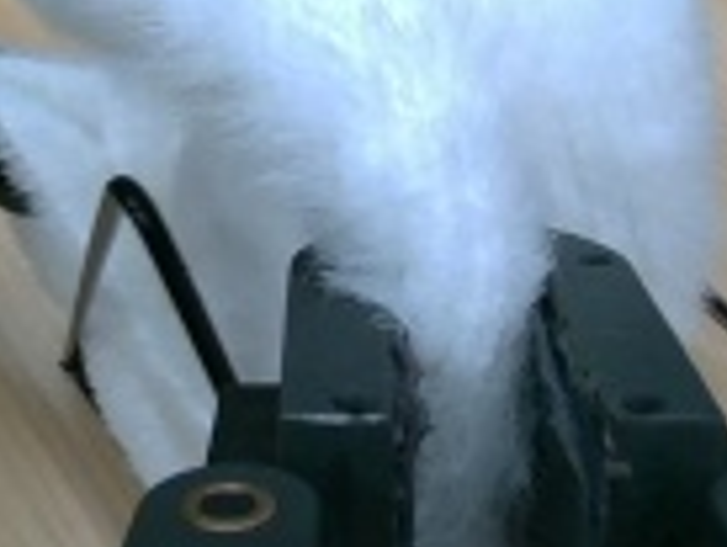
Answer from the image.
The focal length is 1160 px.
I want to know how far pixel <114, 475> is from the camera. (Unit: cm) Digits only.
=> 29.9
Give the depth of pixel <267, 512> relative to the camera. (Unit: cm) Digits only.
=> 6.9
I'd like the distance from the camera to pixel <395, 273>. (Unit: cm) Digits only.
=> 9.8
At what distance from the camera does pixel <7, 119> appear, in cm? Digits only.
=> 23.6
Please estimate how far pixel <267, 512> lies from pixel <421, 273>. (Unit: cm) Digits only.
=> 3.4
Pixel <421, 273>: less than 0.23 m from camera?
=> yes
